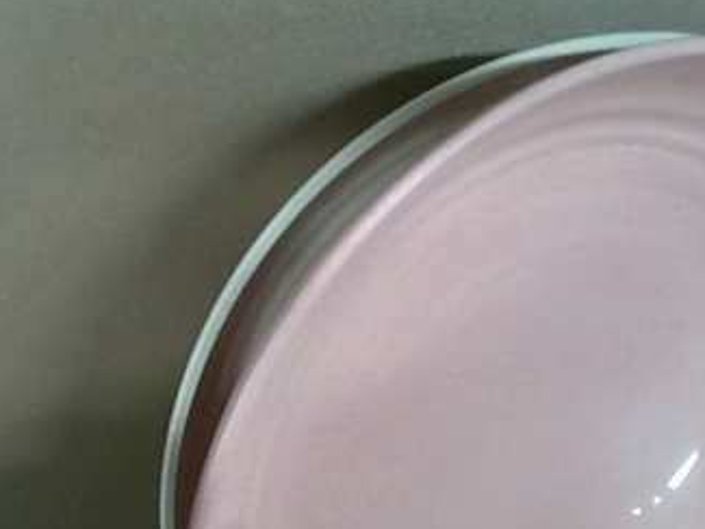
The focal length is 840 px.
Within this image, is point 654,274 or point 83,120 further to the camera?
point 654,274

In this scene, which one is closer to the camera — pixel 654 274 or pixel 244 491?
pixel 244 491

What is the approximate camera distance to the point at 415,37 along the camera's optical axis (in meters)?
0.18

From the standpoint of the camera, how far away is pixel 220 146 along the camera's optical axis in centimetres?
17.5

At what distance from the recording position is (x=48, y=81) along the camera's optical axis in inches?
6.35

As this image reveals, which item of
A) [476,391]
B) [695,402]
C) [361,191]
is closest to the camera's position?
[361,191]

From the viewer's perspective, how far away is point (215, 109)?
173 mm

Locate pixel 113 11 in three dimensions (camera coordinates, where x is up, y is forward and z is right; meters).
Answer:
(0.049, 0.162, -0.047)

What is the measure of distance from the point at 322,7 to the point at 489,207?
0.05 meters

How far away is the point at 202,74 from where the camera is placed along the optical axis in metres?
0.17

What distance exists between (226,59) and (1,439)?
96mm

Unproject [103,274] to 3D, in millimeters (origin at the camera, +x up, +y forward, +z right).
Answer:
(-2, 174, -53)

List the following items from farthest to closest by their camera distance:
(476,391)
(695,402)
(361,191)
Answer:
(695,402) > (476,391) > (361,191)

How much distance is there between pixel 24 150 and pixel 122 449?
0.07m

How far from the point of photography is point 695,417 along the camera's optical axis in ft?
0.67

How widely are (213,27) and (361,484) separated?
0.324 ft

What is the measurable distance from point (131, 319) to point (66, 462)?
0.04 m

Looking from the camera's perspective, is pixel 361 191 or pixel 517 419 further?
pixel 517 419

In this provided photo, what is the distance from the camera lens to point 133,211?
6.80 inches

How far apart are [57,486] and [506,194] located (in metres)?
0.12

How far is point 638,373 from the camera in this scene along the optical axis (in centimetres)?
19.5

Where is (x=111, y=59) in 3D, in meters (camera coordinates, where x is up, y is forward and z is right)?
(0.041, 0.164, -0.048)

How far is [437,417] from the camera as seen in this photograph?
0.18m
